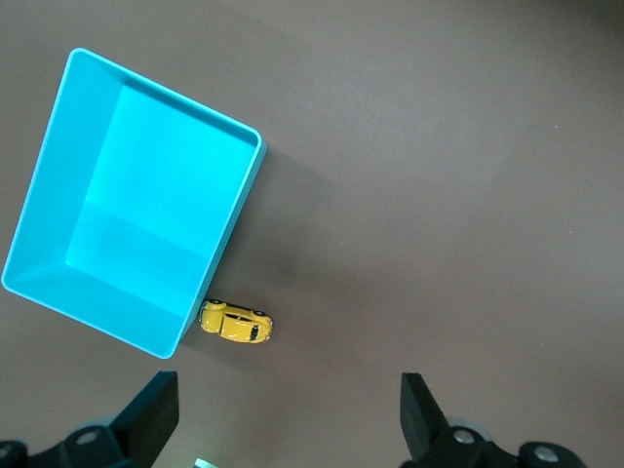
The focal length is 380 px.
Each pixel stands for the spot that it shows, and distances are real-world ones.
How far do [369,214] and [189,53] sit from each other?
33.7cm

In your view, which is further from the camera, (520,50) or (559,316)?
(559,316)

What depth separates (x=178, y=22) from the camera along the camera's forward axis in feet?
1.68

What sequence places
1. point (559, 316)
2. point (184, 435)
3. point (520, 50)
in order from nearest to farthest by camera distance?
point (520, 50) → point (559, 316) → point (184, 435)

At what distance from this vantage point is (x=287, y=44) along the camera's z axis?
1.678 feet

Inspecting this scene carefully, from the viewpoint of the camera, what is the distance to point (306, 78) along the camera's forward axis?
519 mm

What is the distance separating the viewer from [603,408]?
0.59 m

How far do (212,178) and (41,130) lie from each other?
10.27 inches

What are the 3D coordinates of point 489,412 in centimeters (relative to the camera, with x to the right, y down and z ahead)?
(28.0, 28.0, 60.1)

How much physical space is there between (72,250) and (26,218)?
117mm

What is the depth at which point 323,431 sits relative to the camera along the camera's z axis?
0.62m

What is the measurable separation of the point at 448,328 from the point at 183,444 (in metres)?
0.48

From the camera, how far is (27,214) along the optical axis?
466 millimetres

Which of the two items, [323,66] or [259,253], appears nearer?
[323,66]

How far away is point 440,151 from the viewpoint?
1.735 ft

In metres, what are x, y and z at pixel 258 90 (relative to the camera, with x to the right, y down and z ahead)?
(-0.078, -0.206, 0.525)

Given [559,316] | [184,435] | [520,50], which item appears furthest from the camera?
[184,435]

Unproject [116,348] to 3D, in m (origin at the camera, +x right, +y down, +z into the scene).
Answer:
(-0.324, 0.180, 0.612)

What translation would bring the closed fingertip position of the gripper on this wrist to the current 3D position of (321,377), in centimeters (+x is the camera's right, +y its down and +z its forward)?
(2.0, 16.1, 43.9)

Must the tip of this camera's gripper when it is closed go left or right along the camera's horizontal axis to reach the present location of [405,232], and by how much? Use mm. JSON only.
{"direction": "right", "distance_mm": 142}

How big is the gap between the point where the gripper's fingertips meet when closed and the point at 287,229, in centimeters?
40.5

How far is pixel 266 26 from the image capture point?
509mm

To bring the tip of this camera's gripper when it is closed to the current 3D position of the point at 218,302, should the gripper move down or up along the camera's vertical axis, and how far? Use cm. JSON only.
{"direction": "down", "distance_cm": 3.7}

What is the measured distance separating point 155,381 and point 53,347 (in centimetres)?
61.9

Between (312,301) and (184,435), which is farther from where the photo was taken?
(184,435)

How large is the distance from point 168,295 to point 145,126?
10.04 inches

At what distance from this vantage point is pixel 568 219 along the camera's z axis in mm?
538
